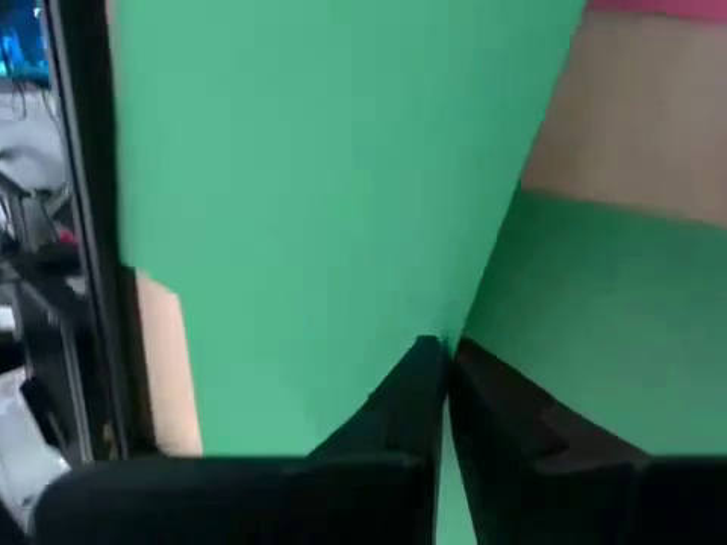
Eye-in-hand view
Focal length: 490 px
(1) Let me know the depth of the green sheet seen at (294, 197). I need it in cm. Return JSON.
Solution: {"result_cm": 18.9}
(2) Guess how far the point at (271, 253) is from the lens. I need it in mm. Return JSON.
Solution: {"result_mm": 208}
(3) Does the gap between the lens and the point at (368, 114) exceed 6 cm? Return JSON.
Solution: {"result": true}
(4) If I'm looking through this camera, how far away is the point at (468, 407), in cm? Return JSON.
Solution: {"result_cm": 8.2}
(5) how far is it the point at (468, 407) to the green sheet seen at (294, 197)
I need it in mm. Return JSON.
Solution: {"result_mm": 127}
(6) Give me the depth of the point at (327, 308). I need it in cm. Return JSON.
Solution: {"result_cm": 19.5}
